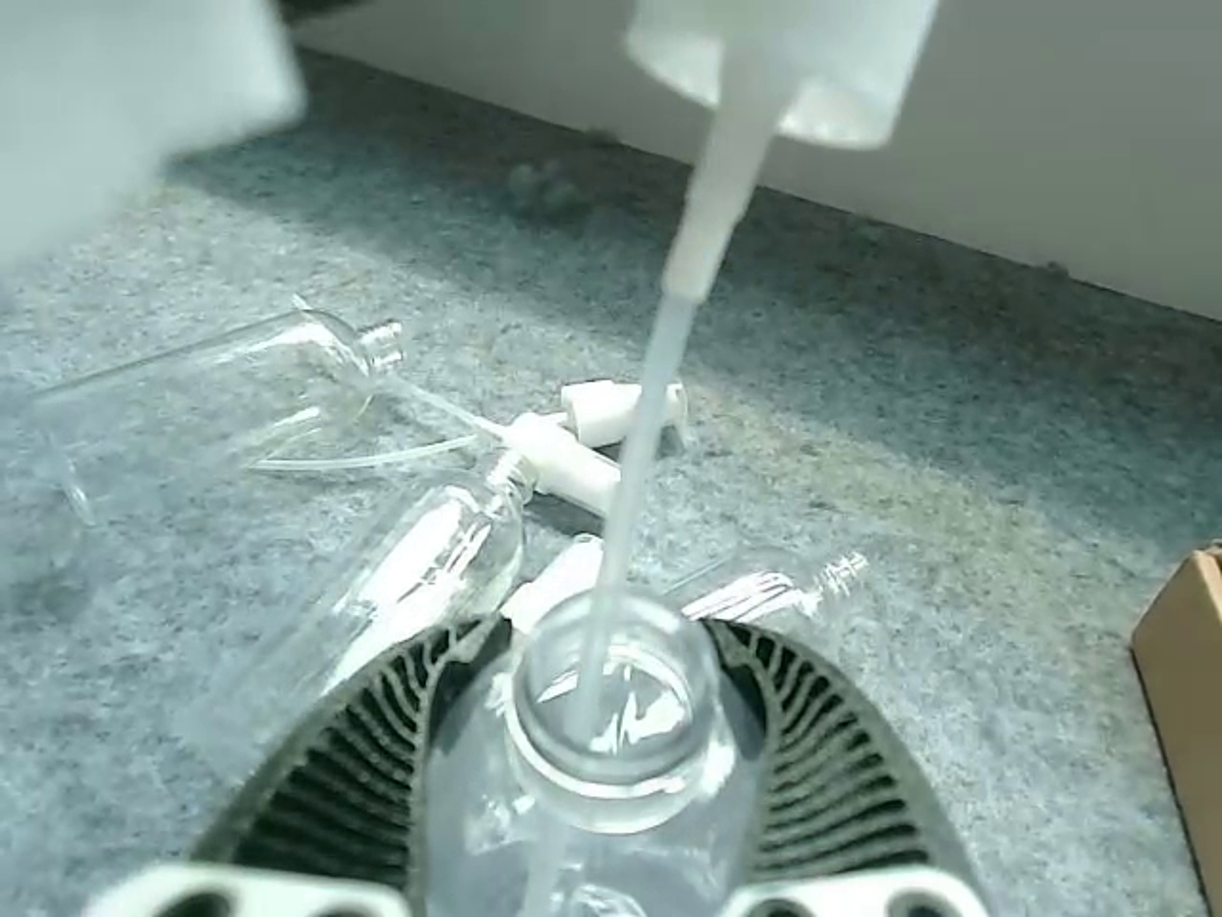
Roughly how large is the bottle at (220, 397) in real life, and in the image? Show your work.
Actual size ~ 11.7 cm
Opposite edges: (57, 462), (400, 326)
Size in the image = sqrt((400 - 57)**2 + (462 - 326)**2) = 369 px
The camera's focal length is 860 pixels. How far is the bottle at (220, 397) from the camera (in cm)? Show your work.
Depth = focal length * actual size / size in the image = 860 * 11.7 / 369 = 27.3 cm
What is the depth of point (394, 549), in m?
0.225
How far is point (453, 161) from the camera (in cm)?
45.2
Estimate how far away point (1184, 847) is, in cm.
21.7
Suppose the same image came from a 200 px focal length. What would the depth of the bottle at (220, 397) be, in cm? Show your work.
Depth = focal length * actual size / size in the image = 200 * 11.7 / 369 = 6.3 cm
